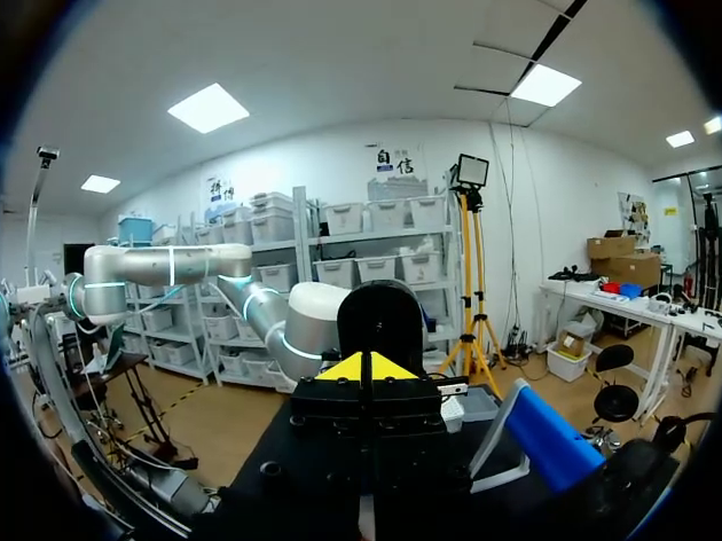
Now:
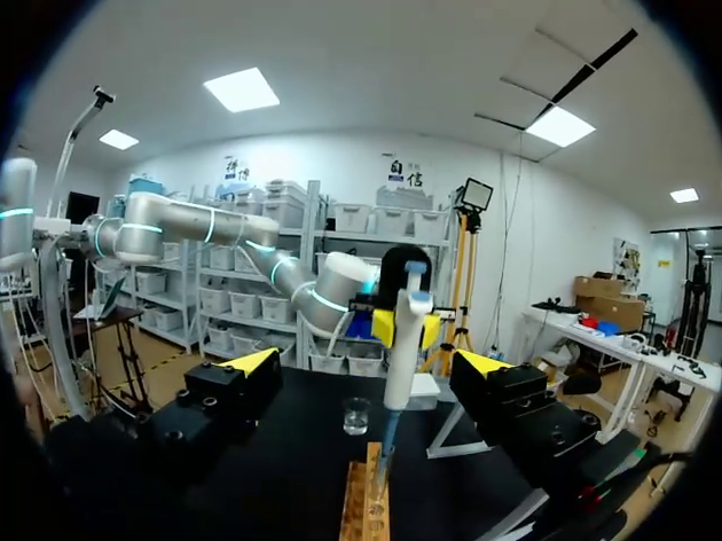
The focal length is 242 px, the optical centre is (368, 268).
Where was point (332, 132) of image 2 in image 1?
[311, 133]
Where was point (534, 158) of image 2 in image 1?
[524, 123]
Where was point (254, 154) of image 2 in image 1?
[237, 170]
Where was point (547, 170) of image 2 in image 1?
[539, 133]
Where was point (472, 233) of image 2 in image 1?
[474, 212]
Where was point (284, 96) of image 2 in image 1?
[254, 107]
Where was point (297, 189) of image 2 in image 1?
[283, 199]
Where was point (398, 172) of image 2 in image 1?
[386, 162]
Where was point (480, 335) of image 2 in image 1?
[500, 317]
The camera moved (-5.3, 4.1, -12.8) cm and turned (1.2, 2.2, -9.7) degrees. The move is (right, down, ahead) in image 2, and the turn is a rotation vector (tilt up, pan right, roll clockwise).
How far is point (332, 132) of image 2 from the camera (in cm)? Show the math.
Match in image 1: (311, 133)
Lens distortion: too large to triangulate
Estimated depth ≈ 243.0 cm
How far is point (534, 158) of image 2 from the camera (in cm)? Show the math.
Match in image 1: (524, 123)
Lens distortion: too large to triangulate
Estimated depth ≈ 232.5 cm
